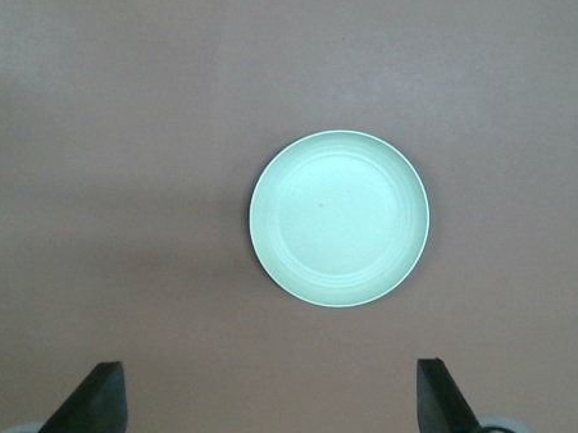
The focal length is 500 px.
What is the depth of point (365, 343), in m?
0.66
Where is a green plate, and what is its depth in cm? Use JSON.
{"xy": [338, 218], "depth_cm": 63.6}
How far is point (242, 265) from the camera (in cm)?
64.8
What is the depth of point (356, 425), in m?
0.67
